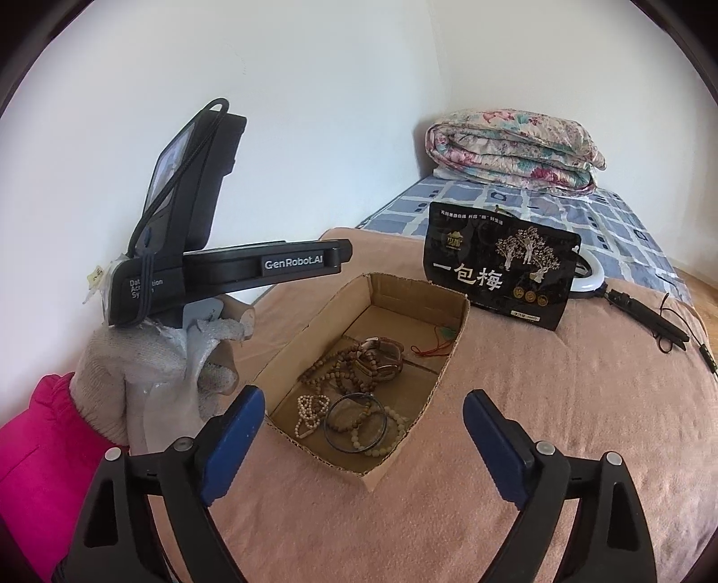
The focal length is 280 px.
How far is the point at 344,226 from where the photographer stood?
0.72 meters

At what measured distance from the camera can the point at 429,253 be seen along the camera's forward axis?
41.6 cm

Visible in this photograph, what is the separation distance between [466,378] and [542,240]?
214 millimetres

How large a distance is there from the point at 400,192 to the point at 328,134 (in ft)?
1.48

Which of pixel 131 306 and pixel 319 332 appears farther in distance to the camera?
pixel 319 332

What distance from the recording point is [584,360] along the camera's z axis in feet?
0.96

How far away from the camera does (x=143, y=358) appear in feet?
0.33

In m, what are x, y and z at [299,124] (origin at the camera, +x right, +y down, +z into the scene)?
(-0.130, -0.396, 0.480)

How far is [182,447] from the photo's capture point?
6.9 centimetres

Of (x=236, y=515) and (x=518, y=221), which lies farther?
(x=518, y=221)

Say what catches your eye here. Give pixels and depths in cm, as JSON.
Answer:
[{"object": "black pouch", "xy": [501, 274], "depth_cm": 36.6}]

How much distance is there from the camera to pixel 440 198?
843 mm

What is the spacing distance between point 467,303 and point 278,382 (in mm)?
253

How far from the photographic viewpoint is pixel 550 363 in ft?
1.00

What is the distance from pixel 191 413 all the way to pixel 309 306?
348mm

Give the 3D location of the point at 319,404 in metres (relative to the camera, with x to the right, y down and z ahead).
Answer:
(-0.048, 0.110, 0.309)

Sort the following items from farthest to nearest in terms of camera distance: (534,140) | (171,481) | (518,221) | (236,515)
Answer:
(534,140), (518,221), (236,515), (171,481)

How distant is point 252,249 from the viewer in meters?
0.12
